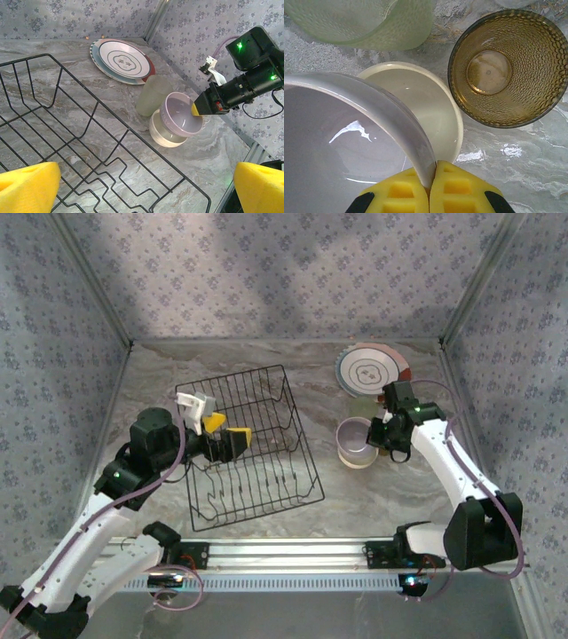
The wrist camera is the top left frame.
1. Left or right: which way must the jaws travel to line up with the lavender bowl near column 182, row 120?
right
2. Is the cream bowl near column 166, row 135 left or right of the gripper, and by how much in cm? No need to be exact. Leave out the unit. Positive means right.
+5
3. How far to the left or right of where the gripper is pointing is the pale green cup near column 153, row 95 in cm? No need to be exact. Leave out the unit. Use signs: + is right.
+2
